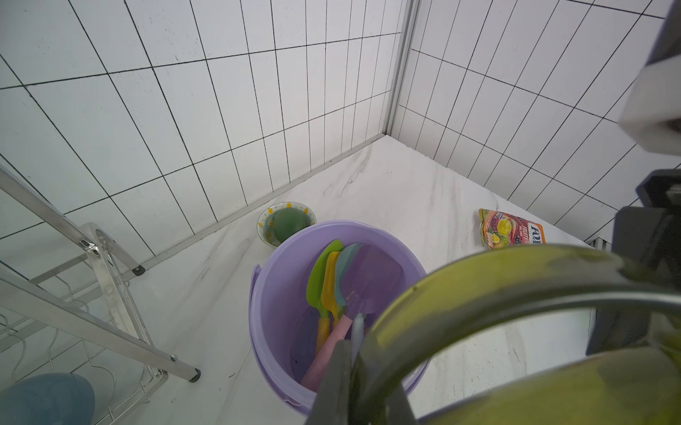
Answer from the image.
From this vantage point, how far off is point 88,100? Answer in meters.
0.299 meters.

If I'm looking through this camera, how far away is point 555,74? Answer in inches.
22.0 inches.

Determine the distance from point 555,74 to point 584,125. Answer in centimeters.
13.4 centimeters.

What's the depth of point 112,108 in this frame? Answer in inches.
12.6 inches.

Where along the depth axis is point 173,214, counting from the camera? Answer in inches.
17.9 inches.

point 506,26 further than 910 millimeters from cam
No.

